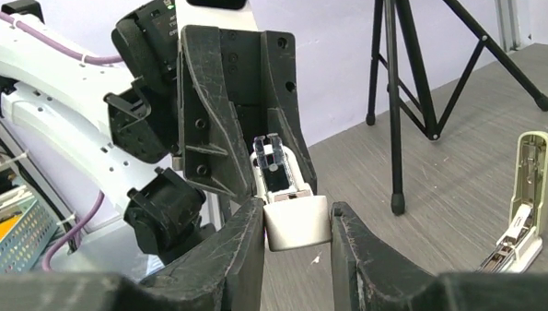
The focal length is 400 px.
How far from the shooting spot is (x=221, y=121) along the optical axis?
0.232 m

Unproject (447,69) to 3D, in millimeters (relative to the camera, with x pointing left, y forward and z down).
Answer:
(-389, 866, -192)

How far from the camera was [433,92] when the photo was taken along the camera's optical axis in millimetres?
784

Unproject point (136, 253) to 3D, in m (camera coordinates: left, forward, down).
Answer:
(0.232, 0.695, 0.167)

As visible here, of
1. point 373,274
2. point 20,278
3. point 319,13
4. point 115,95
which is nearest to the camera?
point 20,278

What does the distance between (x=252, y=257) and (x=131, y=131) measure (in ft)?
1.020

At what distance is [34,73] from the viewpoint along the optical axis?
44.2 cm

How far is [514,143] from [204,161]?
18.65 inches

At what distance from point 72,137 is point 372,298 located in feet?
1.664

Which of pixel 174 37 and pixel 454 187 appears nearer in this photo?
pixel 174 37

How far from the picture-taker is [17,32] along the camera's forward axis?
447mm

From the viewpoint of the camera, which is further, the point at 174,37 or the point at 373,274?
the point at 174,37

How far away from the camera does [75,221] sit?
82.4 cm

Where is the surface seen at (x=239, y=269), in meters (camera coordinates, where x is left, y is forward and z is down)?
(0.007, 0.087, 0.025)

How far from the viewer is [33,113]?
493 millimetres

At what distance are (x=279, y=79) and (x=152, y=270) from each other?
1.528 ft

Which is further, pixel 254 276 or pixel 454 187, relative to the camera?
pixel 454 187

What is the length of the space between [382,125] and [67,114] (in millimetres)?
518

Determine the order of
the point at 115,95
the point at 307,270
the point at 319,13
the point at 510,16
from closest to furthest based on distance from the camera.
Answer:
the point at 115,95 → the point at 307,270 → the point at 319,13 → the point at 510,16

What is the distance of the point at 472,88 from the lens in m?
0.733

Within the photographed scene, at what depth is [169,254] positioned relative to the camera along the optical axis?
0.525m

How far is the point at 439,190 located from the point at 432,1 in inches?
19.09

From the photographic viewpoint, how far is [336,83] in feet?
2.695
